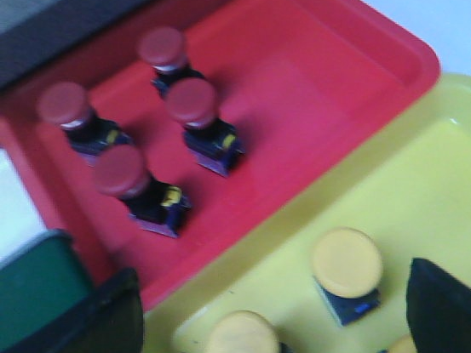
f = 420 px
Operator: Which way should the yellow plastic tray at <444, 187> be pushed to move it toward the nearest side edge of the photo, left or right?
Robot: right
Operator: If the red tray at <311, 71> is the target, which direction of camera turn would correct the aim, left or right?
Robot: right
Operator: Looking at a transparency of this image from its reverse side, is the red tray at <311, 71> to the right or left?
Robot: left
